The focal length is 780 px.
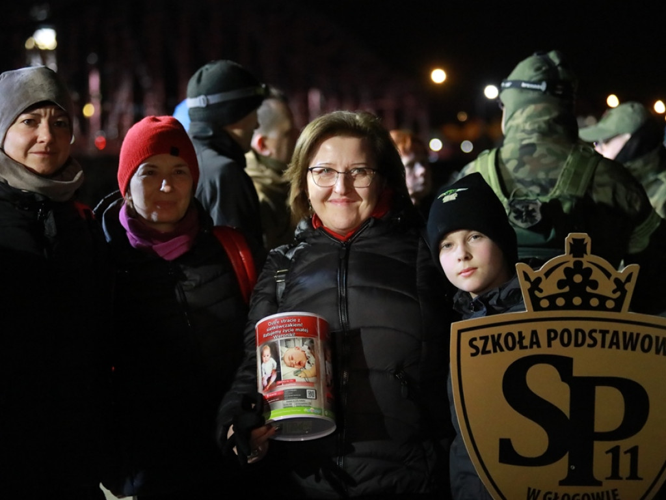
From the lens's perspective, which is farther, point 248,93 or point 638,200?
point 248,93

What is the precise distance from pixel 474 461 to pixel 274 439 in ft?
2.47

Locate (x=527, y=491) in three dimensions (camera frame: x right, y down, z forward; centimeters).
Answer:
(52, 64, 209)

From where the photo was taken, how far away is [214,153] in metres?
4.11

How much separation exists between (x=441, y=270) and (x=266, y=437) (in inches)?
31.3

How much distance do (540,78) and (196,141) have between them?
1832mm

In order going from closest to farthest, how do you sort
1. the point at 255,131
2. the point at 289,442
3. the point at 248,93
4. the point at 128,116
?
the point at 289,442
the point at 248,93
the point at 255,131
the point at 128,116

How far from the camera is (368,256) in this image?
2.71 metres

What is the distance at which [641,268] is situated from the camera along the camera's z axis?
12.1ft

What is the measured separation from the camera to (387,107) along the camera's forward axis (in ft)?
189

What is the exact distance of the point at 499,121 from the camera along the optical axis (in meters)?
34.6

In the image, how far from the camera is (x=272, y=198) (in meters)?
4.70

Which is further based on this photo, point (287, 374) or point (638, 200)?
point (638, 200)

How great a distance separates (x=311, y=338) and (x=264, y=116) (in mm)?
3103

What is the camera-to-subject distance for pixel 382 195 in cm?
289

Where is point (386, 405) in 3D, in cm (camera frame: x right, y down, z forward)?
(17, 50, 254)

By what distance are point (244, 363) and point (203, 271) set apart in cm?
45

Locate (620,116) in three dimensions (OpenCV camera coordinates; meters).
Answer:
(1.94, -0.90, 5.30)

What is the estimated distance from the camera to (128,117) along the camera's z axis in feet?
120

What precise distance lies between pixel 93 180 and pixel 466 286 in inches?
605

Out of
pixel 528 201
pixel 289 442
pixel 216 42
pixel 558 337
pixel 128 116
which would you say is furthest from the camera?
pixel 216 42

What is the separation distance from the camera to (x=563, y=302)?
6.89 feet

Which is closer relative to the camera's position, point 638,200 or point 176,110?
point 638,200
